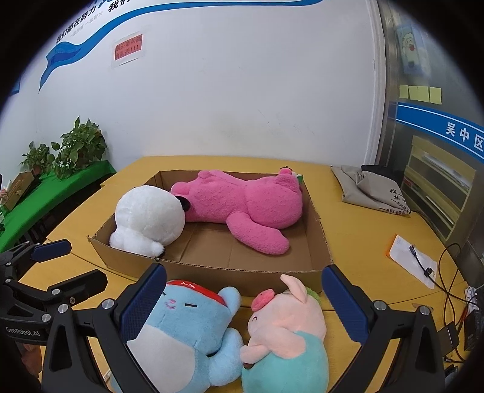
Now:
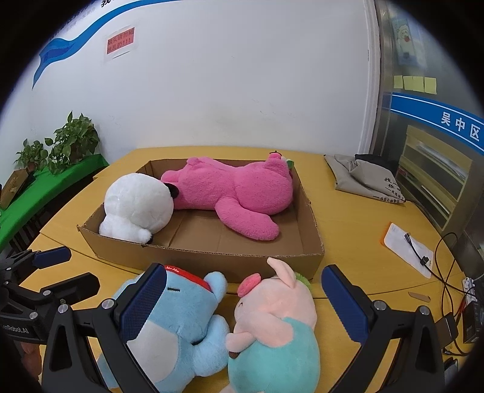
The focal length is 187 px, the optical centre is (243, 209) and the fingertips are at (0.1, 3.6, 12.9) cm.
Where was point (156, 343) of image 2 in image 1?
[174, 356]
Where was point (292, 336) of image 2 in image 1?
[304, 348]
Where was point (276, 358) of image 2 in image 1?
[288, 368]
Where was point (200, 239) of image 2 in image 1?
[211, 252]
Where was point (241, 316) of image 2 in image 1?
[256, 330]
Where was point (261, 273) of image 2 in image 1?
[274, 288]
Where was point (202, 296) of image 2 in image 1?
[217, 311]
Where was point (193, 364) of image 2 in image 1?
[209, 375]
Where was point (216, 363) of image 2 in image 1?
[230, 373]
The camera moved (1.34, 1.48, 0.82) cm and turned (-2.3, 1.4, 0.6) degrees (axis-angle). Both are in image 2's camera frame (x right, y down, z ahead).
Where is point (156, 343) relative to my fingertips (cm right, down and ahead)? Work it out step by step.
In image 1: (174, 356)
Lens distortion: too large to triangulate
Depth ≈ 13.8 cm
Right of the camera ≈ -8.8 cm
Down from the camera ≈ 13.7 cm
Offset = (right, down, depth) - fingertips = (-8.8, 13.7, 13.8) - (0.1, 3.6, 12.9) = (-8.9, 10.1, 0.9) cm
Between the fingers? no
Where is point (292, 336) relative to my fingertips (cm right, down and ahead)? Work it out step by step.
In image 1: (304, 348)
Lens distortion: too large to triangulate
Depth ≈ 13.9 cm
Right of the camera ≈ 4.5 cm
Down from the camera ≈ 11.8 cm
Offset = (right, down, depth) - fingertips = (4.5, 11.8, 13.9) - (0.1, 3.6, 12.9) = (4.4, 8.2, 1.0) cm
Between the fingers? no
